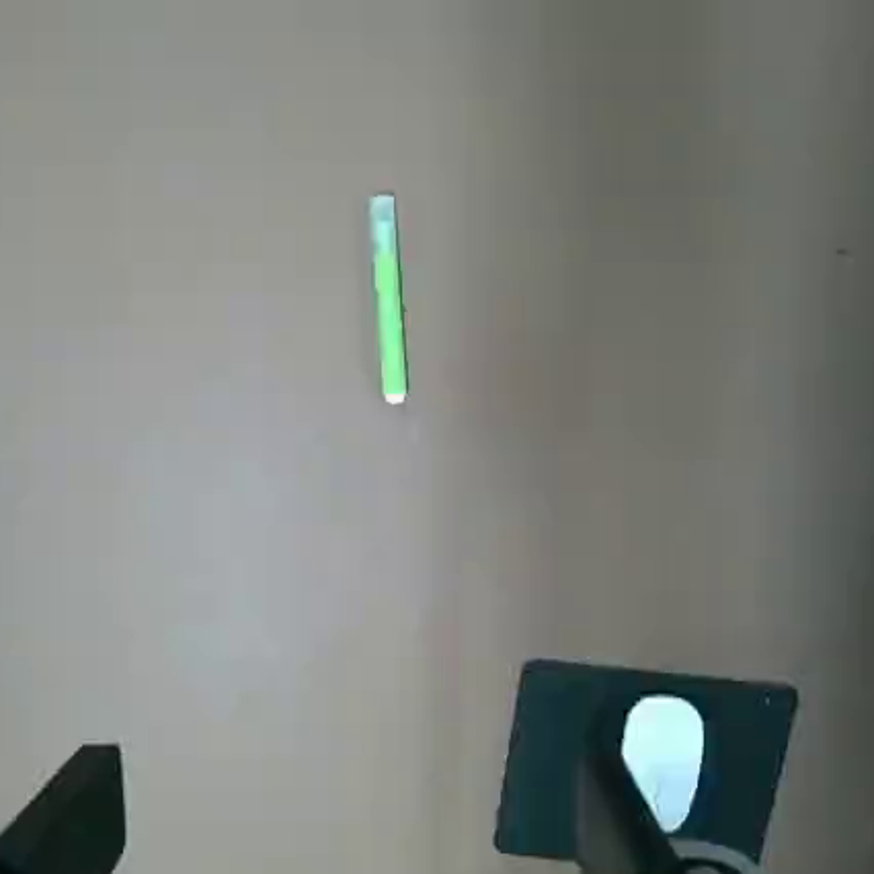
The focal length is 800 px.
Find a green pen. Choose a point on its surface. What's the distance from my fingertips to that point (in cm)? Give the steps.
Where the fingertips would meet: at (355, 762), depth ≈ 15.6 cm
Green pen: at (386, 275), depth ≈ 52.1 cm
Forward = object depth - fingertip depth = 52.1 - 15.6 = 36.5 cm
Right of the fingertips ≈ 0.1 cm
Down from the fingertips ≈ -20.0 cm
Distance = sqrt(forward^2 + right^2 + down^2) = sqrt(36.5^2 + 0.1^2 + (-20.0)^2) = 41.6 cm
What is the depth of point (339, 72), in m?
0.498
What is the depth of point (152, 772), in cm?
59.2
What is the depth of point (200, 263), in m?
0.521
